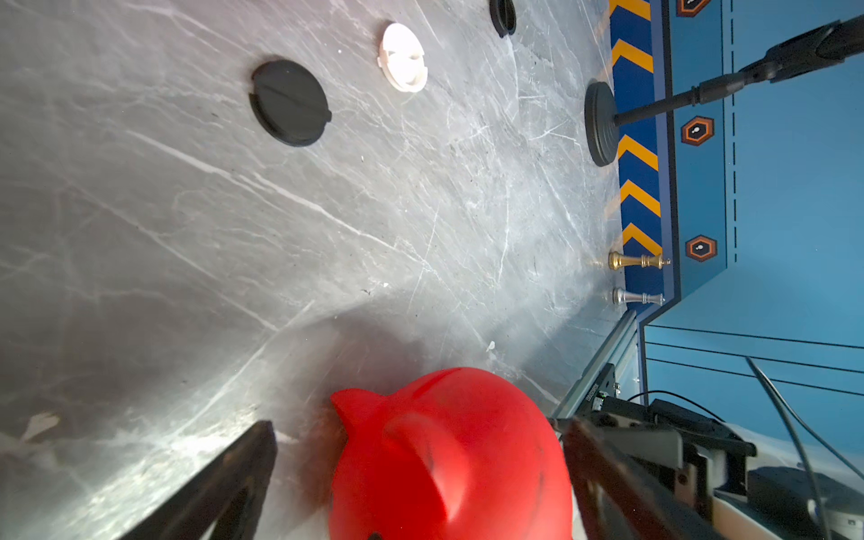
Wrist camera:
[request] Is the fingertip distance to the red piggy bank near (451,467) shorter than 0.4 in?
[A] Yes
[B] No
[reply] B
